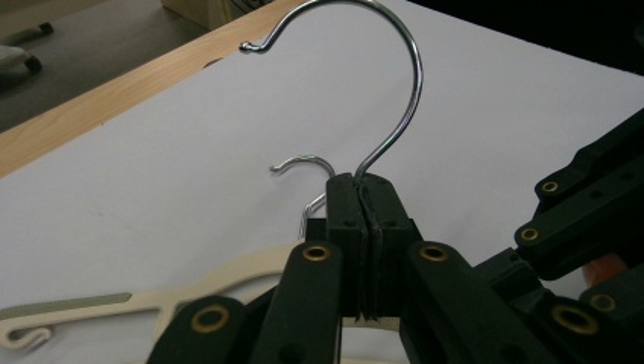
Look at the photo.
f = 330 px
Could you tell me how far apart point column 151, row 109 and point column 524, row 64 really are? Use mm. Digits only. 390
Please determine how far apart point column 236, row 70 and point column 128, row 348 are. Use mm. Digits only. 274
At what distance from the camera does point column 151, row 109 appear? Use mm. Digits only. 318
